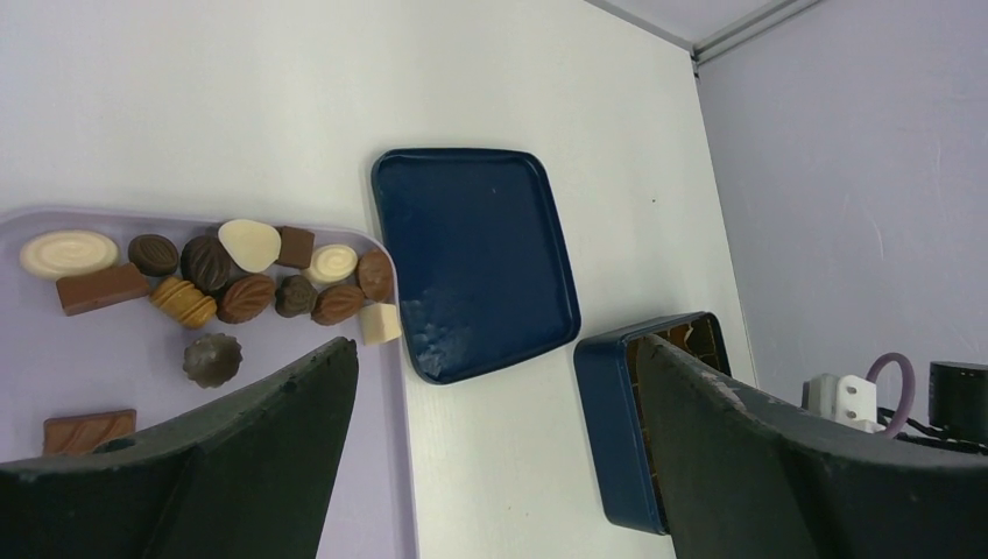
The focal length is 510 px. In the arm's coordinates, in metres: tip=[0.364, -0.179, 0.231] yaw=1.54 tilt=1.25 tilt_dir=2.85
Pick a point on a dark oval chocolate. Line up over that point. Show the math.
Dark oval chocolate: at (153, 253)
Going straight down, the gripper lands at: (283, 385)
Error right in the picture ≈ -0.080 m
Error up in the picture ≈ 0.067 m
Picture right, in the arm's axes = (cos(yaw), sin(yaw)) = (cos(1.54), sin(1.54)) = (0.031, 1.000)
Picture up, in the arm's axes = (-sin(yaw), cos(yaw)) = (-1.000, 0.031)
Move = error right × picture right + error up × picture up = -0.080 × (0.031, 1.000) + 0.067 × (-1.000, 0.031) = (-0.069, -0.078) m
New position = tip + move = (0.364, -0.179) + (-0.069, -0.078) = (0.295, -0.257) m
Distance to move = √((-0.069)² + (-0.078)²) = 0.104 m
Lined up before moving (within 0.02 m)? 0.104 ≥ 0.02, so no
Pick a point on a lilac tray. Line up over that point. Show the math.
Lilac tray: at (93, 361)
Going straight down, the gripper lands at: (283, 385)
Error right in the picture ≈ -0.096 m
Error up in the picture ≈ 0.008 m
Picture right, in the arm's axes = (cos(yaw), sin(yaw)) = (cos(1.54), sin(1.54)) = (0.031, 1.000)
Picture up, in the arm's axes = (-sin(yaw), cos(yaw)) = (-1.000, 0.031)
Move = error right × picture right + error up × picture up = -0.096 × (0.031, 1.000) + 0.008 × (-1.000, 0.031) = (-0.011, -0.096) m
New position = tip + move = (0.364, -0.179) + (-0.011, -0.096) = (0.353, -0.275) m
Distance to move = √((-0.011)² + (-0.096)²) = 0.097 m
Lined up before moving (within 0.02 m)? 0.097 ≥ 0.02, so no
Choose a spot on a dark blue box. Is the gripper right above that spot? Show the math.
Dark blue box: at (605, 352)
Going straight down, the gripper lands at: (283, 385)
Error right in the picture ≈ 0.266 m
Error up in the picture ≈ 0.039 m
Picture right, in the arm's axes = (cos(yaw), sin(yaw)) = (cos(1.54), sin(1.54)) = (0.031, 1.000)
Picture up, in the arm's axes = (-sin(yaw), cos(yaw)) = (-1.000, 0.031)
Move = error right × picture right + error up × picture up = 0.266 × (0.031, 1.000) + 0.039 × (-1.000, 0.031) = (-0.031, 0.267) m
New position = tip + move = (0.364, -0.179) + (-0.031, 0.267) = (0.333, 0.088) m
Distance to move = √((-0.031)² + 0.267²) = 0.269 m
Lined up (within 0.02 m)? 0.269 ≥ 0.02, so no
